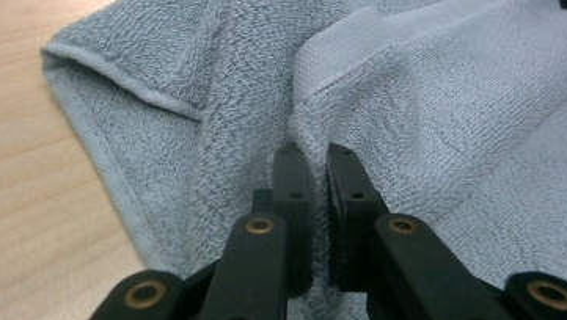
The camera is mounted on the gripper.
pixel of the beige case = not visible
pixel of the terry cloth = 449,120
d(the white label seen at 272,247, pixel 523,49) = not in frame
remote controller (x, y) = not in view
